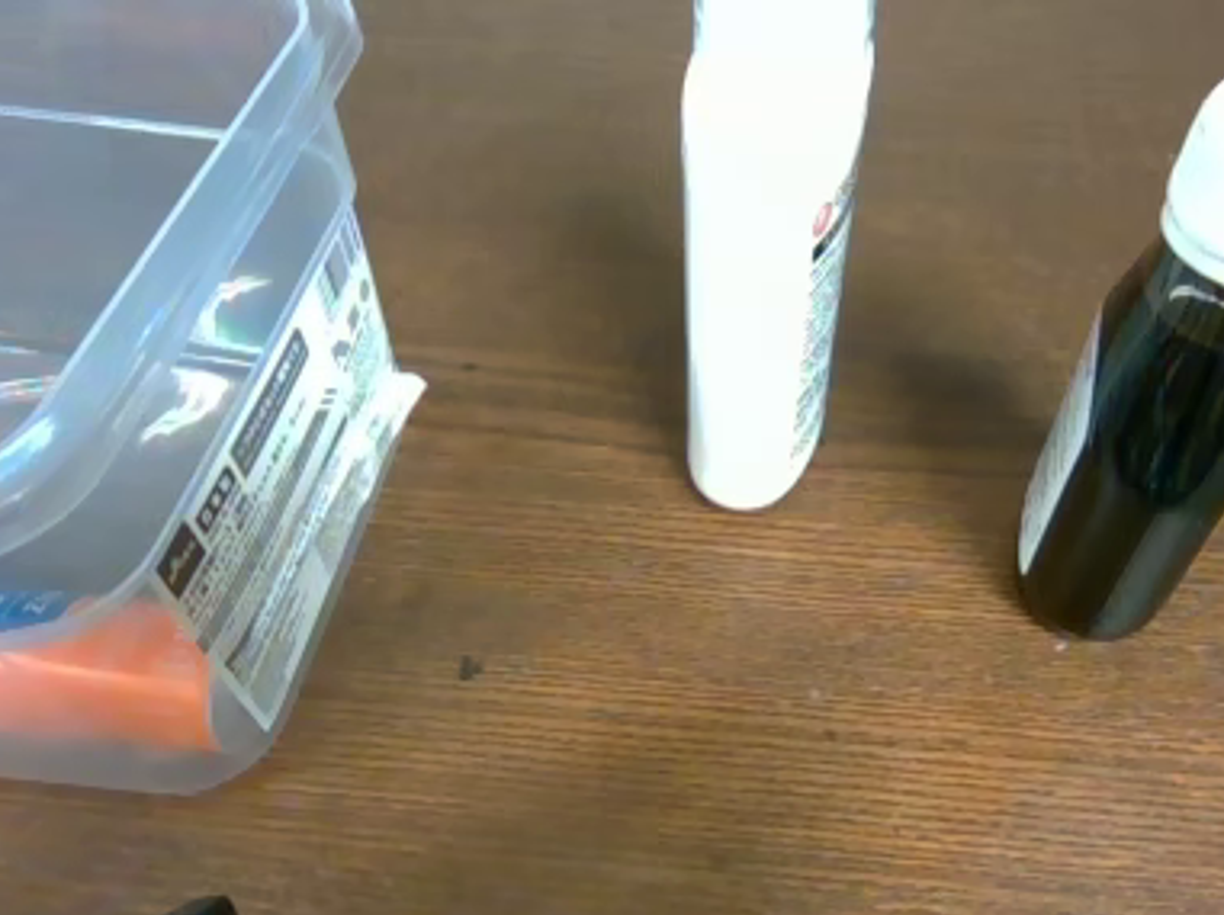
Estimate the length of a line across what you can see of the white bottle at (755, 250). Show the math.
Real size ≈ 2.9 cm
Edges: (685, 245), (842, 258)
Size in pixels = √((842 − 685)² + (258 − 245)²) = 158 px
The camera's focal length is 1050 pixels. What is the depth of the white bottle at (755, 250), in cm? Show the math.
Distance = focal length × real size ÷ size in pixels = 1050 × 2.9 ÷ 158 = 19.3 cm
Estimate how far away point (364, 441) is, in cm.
23.0
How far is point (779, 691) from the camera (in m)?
0.22
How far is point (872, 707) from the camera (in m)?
0.22
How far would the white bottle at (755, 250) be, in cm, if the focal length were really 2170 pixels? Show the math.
Distance = focal length × real size ÷ size in pixels = 2170 × 2.9 ÷ 158 = 39.8 cm
